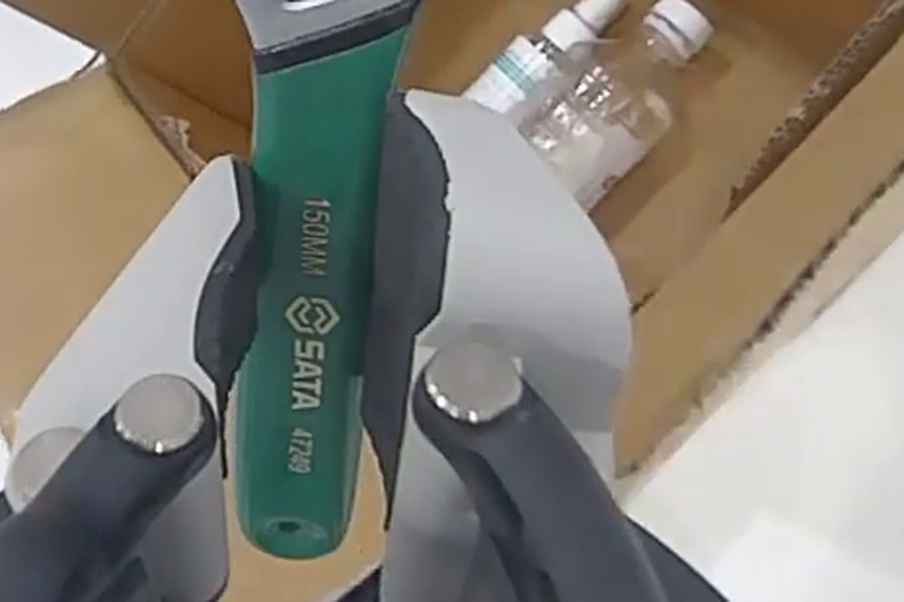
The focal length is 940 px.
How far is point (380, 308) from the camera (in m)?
0.12
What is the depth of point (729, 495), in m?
0.41
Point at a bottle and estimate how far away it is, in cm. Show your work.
Position in the image: (601, 121)
Opposite edges: (588, 56), (665, 134)
Size in the image = √((665 − 588)² + (134 − 56)²) = 110 px
Actual size ≈ 5.4 cm
Distance from the camera = focal length × actual size ÷ size in the image = 940 × 5.4 ÷ 110 = 46.1 cm
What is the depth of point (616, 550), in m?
0.07
